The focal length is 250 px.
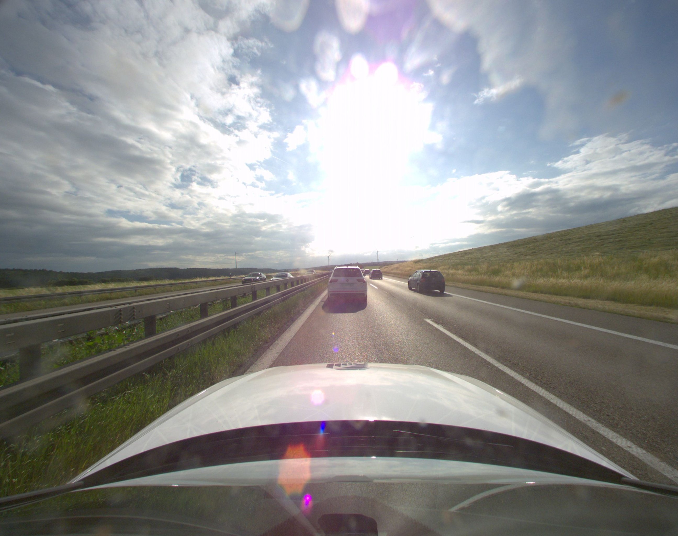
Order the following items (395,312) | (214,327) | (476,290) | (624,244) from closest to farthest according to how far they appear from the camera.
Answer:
(214,327), (395,312), (476,290), (624,244)

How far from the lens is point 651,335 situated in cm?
563

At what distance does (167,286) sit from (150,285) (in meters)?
1.27

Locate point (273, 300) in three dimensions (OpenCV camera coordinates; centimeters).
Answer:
(-222, 107, 800)

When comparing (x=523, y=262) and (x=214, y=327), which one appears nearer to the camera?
(x=214, y=327)

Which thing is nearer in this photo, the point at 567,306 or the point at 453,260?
the point at 567,306

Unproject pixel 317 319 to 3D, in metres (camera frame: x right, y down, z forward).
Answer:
(-0.77, 1.58, 7.61)

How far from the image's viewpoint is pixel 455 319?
7.43m

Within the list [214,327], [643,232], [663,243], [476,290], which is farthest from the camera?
[643,232]

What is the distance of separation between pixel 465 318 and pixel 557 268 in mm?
24676

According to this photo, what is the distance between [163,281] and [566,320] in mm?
27953

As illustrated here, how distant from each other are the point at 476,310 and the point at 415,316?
2659mm

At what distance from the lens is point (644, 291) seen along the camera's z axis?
11067 millimetres

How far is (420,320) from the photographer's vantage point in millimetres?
7361

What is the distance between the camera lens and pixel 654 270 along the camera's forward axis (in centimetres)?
1761

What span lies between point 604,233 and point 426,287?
204 ft

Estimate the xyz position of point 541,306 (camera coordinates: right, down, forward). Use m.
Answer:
(7.90, 1.56, 10.16)

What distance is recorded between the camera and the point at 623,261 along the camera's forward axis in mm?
23611

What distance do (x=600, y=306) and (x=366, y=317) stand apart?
9.05 meters

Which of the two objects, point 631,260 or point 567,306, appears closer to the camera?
point 567,306

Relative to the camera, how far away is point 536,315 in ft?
26.0

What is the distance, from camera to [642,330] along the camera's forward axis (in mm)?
6054

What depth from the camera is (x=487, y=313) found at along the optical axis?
8.29 meters
